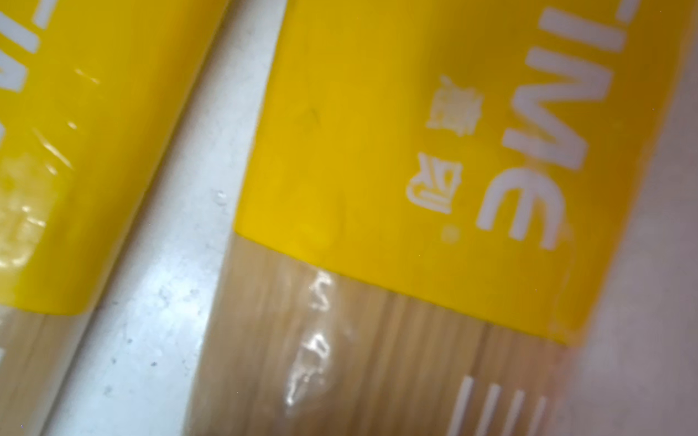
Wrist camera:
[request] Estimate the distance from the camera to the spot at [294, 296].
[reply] The depth is 0.073m.
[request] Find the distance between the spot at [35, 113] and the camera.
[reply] Depth: 0.079m.
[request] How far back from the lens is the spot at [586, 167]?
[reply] Approximately 0.070m.
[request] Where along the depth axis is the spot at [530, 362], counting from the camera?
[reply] Depth: 0.070m.
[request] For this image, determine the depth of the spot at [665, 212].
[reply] Estimated at 0.091m.
